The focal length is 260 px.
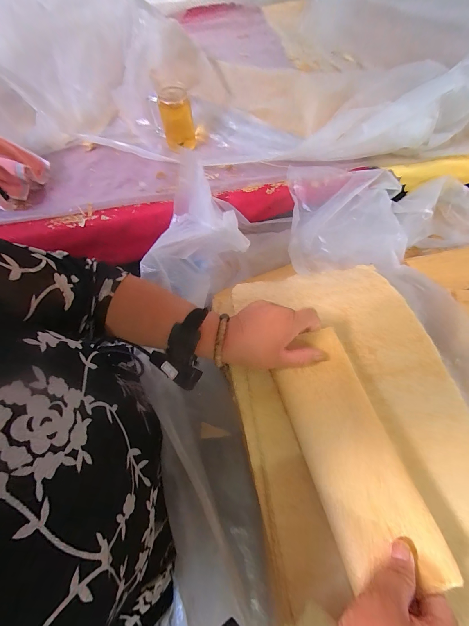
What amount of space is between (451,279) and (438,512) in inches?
18.21

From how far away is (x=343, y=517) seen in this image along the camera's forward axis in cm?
26.6

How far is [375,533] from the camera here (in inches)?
10.11

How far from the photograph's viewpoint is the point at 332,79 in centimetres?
78.1

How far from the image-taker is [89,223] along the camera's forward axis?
1.883 ft

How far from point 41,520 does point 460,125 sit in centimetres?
101.3

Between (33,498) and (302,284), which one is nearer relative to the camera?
(33,498)

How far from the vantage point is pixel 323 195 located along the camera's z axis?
24.17 inches

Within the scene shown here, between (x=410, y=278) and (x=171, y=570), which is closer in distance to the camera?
(x=171, y=570)

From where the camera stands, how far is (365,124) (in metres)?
0.575

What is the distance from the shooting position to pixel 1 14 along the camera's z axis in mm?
610

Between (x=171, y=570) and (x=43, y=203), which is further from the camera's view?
(x=43, y=203)

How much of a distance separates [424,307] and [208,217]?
40.5 centimetres

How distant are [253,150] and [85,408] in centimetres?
66.6

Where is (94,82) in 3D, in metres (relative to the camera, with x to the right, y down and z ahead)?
(-0.378, -0.623, 0.709)

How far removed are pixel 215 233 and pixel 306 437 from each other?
30.3 centimetres

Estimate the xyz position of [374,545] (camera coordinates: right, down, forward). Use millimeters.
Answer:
(135, 224, 252)

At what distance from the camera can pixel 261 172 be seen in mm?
642

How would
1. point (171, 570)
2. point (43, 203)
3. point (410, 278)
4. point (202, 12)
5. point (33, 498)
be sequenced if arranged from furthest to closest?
point (202, 12) → point (43, 203) → point (410, 278) → point (171, 570) → point (33, 498)

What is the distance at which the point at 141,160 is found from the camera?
65.7cm

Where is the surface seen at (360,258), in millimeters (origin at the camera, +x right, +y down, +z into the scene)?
(277, -119, 576)

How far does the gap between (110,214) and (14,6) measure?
548 mm

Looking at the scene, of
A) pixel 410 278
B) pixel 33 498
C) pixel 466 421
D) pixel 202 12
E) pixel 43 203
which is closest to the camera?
pixel 33 498
